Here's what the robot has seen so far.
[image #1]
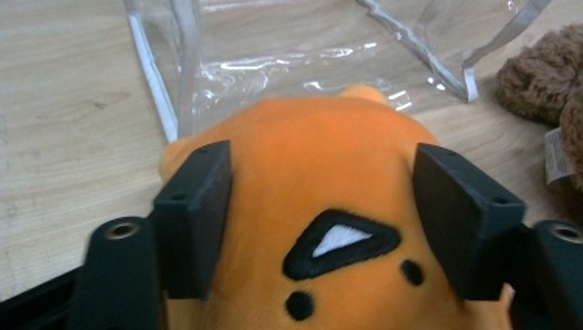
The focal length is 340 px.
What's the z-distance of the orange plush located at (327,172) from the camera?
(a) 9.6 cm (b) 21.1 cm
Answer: (a) 9.6 cm
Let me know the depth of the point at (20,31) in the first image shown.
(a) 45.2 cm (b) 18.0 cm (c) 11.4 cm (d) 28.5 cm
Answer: (d) 28.5 cm
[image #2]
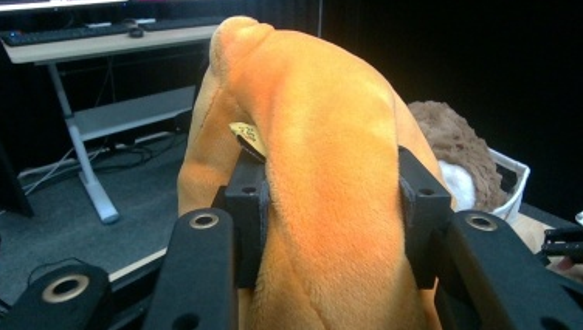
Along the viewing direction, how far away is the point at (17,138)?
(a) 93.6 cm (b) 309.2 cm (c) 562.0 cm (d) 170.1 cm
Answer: (d) 170.1 cm
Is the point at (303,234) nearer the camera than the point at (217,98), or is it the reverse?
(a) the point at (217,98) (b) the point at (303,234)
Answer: (b) the point at (303,234)
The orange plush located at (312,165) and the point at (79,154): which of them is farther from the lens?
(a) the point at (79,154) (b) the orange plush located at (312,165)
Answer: (a) the point at (79,154)
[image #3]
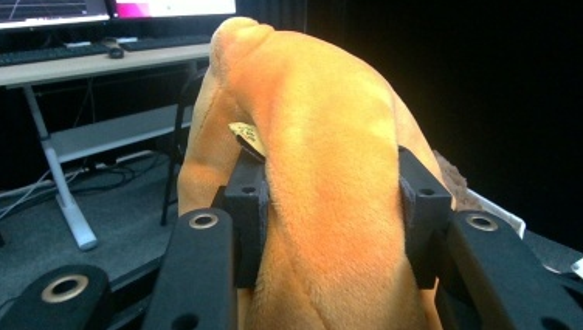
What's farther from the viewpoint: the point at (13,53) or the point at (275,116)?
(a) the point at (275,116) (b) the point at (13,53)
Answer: (b) the point at (13,53)
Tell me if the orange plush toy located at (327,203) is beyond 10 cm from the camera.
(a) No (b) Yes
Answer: (a) No
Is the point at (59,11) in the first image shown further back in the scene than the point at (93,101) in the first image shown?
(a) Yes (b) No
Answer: (a) Yes
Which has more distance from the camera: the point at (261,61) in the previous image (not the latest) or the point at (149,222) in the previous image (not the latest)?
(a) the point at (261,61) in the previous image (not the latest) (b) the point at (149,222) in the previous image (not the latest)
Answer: (b) the point at (149,222) in the previous image (not the latest)
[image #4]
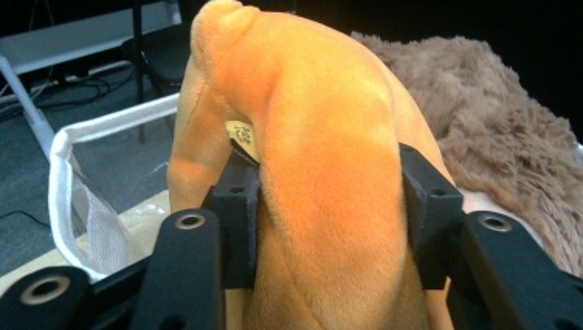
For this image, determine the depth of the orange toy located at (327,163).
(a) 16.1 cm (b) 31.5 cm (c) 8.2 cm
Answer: (c) 8.2 cm
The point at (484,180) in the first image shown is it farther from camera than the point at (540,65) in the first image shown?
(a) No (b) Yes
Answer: (a) No
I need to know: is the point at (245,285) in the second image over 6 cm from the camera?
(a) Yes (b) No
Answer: (a) Yes
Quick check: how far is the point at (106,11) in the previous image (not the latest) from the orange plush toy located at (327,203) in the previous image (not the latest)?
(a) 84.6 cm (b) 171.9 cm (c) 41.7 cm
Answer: (b) 171.9 cm
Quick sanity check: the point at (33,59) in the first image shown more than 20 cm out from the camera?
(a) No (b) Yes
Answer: (b) Yes
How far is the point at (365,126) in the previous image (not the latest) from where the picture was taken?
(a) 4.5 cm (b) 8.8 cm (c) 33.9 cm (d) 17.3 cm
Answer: (b) 8.8 cm
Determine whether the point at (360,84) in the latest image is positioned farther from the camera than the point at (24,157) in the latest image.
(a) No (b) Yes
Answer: (a) No
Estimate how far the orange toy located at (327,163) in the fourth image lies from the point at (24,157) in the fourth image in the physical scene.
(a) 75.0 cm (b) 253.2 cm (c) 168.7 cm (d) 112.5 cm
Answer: (c) 168.7 cm
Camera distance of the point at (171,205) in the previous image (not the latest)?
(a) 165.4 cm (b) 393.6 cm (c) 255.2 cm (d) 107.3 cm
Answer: (a) 165.4 cm
